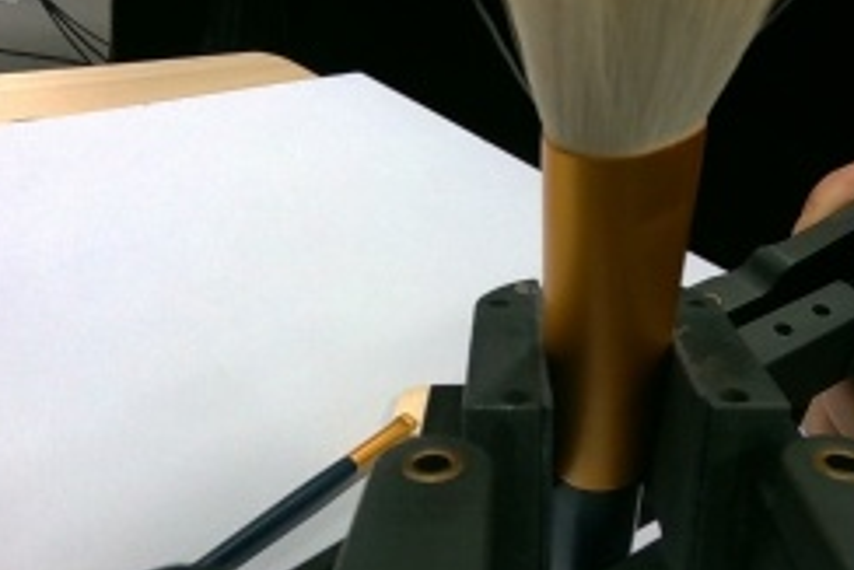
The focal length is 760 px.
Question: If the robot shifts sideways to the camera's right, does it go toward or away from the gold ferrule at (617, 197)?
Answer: Toward.

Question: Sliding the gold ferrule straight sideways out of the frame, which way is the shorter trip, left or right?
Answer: Right.

